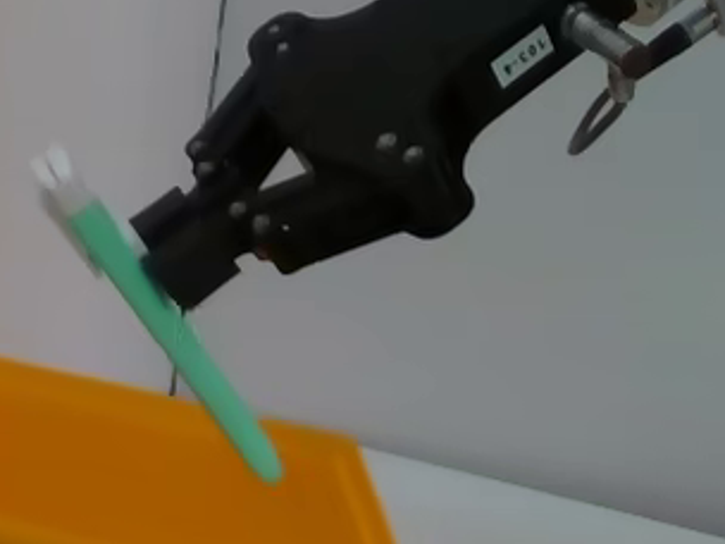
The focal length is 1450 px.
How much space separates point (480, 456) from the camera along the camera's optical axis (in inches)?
33.85

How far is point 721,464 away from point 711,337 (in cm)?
7.2

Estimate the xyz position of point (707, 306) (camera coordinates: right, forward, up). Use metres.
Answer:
(0.192, 0.802, -0.020)

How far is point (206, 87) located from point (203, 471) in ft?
1.230

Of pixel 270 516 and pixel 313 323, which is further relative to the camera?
pixel 313 323

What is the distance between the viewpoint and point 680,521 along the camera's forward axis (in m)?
0.829

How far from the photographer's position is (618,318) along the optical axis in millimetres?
819

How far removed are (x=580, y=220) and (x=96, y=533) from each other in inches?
14.19

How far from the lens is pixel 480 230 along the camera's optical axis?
83.6cm

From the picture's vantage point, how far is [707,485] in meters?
0.820

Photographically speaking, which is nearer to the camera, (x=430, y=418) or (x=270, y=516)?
(x=270, y=516)

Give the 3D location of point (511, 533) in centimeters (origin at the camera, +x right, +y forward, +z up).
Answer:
(7.9, 77.7, -13.7)

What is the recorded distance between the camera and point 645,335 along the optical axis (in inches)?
32.11

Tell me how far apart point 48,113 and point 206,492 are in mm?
251

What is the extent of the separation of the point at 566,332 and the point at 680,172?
0.114 metres

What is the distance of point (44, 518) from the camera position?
22.26 inches

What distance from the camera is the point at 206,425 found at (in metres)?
0.542

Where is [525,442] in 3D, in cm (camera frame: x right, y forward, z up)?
(9.5, 85.0, -9.9)

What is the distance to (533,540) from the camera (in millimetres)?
773

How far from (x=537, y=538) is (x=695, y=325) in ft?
0.481

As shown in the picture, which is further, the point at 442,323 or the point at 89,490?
the point at 442,323
